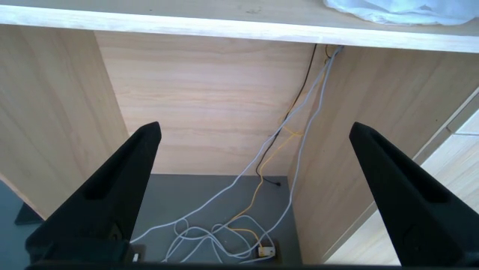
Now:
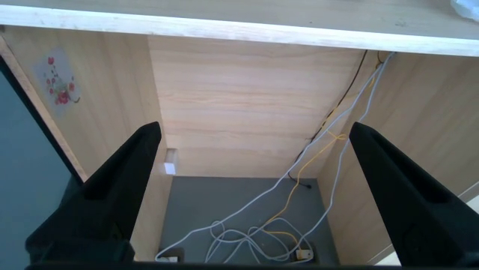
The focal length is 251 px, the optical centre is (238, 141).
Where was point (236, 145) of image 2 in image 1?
[200, 142]
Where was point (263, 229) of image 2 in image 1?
[227, 226]
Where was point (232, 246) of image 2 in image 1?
[194, 243]
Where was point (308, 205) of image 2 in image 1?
[275, 203]
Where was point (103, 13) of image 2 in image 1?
out of view
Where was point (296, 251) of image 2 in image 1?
[258, 248]
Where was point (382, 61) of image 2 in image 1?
[329, 56]
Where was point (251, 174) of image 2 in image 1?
[220, 171]
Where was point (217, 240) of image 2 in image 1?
[179, 237]
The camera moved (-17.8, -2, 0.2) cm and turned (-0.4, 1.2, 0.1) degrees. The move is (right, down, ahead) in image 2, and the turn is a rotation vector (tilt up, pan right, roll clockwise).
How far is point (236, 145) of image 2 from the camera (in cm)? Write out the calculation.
Same point in image 1: (200, 142)
Lens distortion: small
Without the rotation = (200, 142) rotated by (0.4, -1.2, -0.1) degrees = (195, 140)
Disparity in x = 195 - 236 = -41 px
Pixels from centre = 195 - 238 = -43 px
Depth = (focal length * move right - pixels from centre * move ahead) / disparity = (251 * (-17.8) - (-43) * 0.2) / (-41) = (-4467.8 - (-8.6)) / (-41) = -4459.2 / (-41) = 108.8 cm
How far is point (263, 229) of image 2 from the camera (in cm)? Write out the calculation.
Same point in image 1: (227, 226)
Lens distortion: small
Without the rotation = (227, 226) rotated by (0.4, -1.2, -0.1) degrees = (222, 224)
Disparity in x = 222 - 263 = -41 px
Pixels from centre = 222 - 238 = -16 px
Depth = (focal length * move right - pixels from centre * move ahead) / disparity = (251 * (-17.8) - (-16) * 0.2) / (-41) = (-4467.8 - (-3.2)) / (-41) = -4464.6 / (-41) = 108.9 cm
